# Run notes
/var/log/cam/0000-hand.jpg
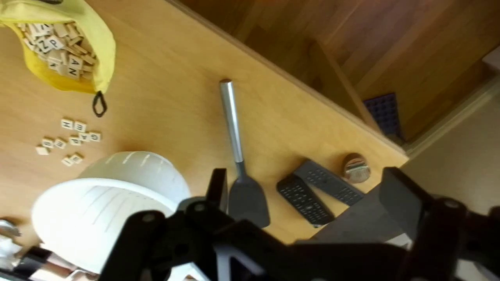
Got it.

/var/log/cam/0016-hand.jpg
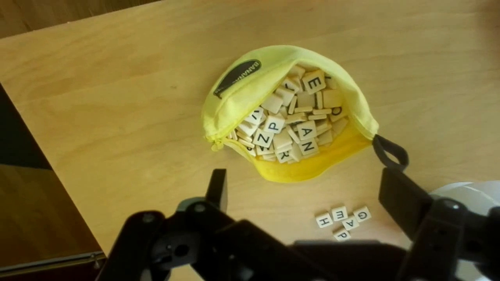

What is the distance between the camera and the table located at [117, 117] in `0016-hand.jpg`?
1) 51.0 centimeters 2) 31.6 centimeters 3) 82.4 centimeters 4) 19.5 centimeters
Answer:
2)
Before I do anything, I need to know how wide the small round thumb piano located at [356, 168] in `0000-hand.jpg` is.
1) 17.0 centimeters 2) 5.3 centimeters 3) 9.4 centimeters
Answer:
2)
